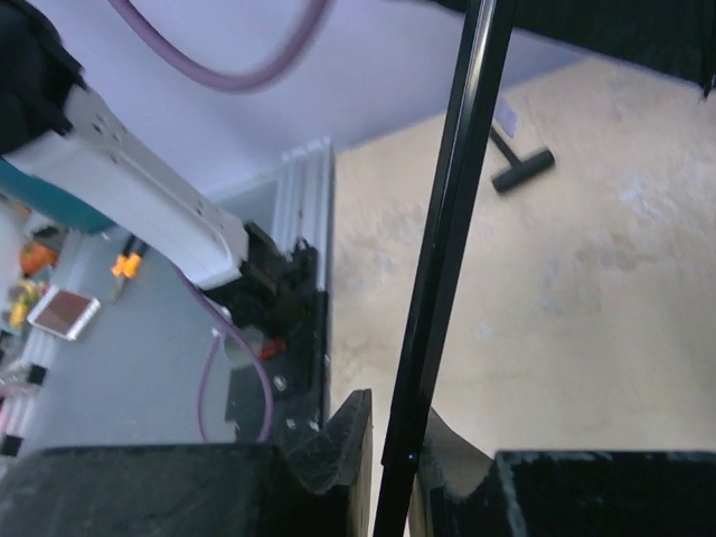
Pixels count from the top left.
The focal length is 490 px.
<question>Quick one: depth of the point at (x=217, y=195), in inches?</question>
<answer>32.9 inches</answer>
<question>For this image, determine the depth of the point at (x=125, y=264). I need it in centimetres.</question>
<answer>83.1 centimetres</answer>
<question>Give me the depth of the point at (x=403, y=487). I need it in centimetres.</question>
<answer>10.0 centimetres</answer>
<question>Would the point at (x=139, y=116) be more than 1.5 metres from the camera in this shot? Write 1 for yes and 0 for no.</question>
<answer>0</answer>
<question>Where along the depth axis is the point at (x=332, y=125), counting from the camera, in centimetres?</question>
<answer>73.7 centimetres</answer>
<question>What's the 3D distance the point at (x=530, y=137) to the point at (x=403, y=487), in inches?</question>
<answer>22.1 inches</answer>
